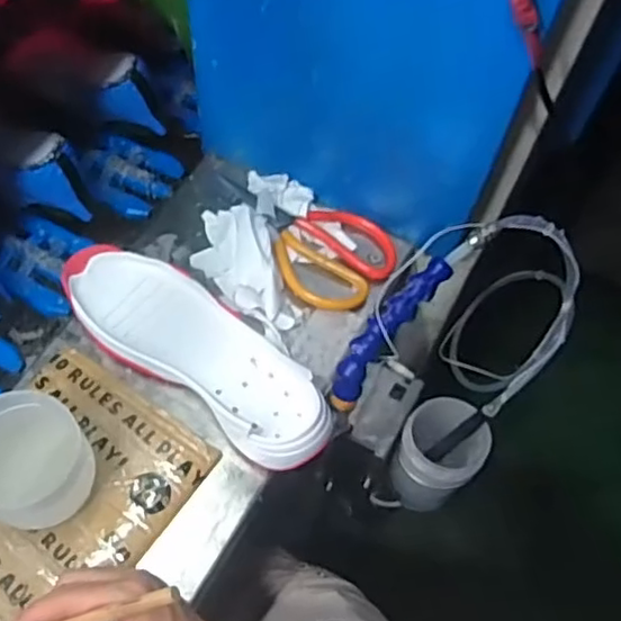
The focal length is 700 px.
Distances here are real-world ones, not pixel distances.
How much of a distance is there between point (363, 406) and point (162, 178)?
33.7cm

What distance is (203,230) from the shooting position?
68.9 cm

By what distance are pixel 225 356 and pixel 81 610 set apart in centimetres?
24.4

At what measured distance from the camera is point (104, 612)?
0.418 meters

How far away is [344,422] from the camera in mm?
655

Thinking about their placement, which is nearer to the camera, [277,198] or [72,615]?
[72,615]

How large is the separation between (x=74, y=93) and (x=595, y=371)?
1.210m

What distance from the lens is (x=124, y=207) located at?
29.54 inches

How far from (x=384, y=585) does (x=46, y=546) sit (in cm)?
96.3

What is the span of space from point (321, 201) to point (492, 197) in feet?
0.524

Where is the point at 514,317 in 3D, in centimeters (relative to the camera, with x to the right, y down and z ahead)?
(28.8, 1.6, 109.0)

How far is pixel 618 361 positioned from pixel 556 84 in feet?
3.656

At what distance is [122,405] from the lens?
22.68 inches

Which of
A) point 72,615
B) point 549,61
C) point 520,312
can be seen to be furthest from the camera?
point 520,312

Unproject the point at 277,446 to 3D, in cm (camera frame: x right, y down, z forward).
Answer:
(-3.0, 10.9, 54.9)

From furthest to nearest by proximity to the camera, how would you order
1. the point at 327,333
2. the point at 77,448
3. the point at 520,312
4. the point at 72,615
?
the point at 520,312 > the point at 327,333 > the point at 77,448 > the point at 72,615

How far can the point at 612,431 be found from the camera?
1538mm

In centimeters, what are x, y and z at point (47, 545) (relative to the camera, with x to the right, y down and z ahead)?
(-20.6, 18.4, 50.9)

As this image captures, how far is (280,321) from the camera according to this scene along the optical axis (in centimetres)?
64.5

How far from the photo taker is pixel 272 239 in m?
0.674

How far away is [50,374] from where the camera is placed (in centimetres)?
58.7

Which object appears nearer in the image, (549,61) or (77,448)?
(77,448)
